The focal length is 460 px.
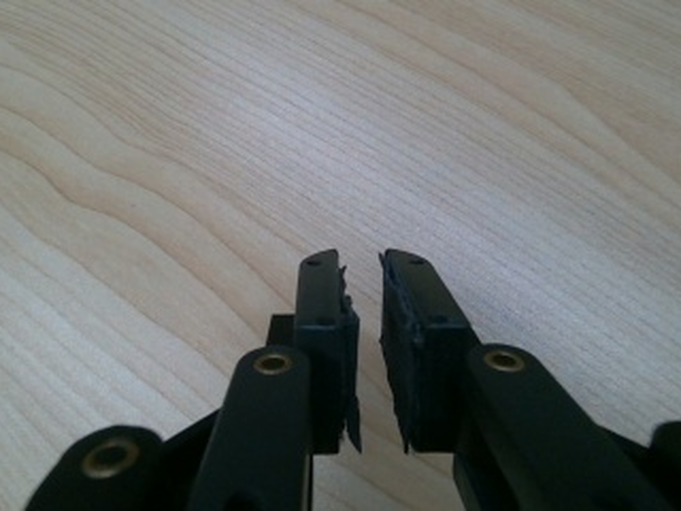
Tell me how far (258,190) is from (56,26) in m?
0.12

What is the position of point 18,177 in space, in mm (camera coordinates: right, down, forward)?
(-114, -27, 158)

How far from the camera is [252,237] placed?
14.4 cm

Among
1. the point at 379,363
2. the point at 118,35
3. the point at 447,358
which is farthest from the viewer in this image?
the point at 118,35

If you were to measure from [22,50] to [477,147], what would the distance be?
179 mm

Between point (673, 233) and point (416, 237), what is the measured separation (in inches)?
2.88

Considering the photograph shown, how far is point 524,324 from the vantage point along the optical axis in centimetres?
13.0

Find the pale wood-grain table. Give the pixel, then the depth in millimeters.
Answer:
(137, 160), 156 millimeters

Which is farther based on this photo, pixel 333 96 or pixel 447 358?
pixel 333 96

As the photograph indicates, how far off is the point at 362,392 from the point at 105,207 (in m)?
0.10

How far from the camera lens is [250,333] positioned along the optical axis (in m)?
0.13

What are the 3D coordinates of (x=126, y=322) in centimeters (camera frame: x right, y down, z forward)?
(-6.5, 2.0, 13.7)

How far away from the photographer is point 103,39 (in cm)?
17.7

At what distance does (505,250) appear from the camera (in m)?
0.14

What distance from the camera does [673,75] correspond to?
0.15 metres

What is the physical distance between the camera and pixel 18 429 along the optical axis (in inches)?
5.05

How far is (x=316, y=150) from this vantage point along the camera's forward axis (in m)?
0.15

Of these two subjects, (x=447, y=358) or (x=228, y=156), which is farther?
(x=228, y=156)
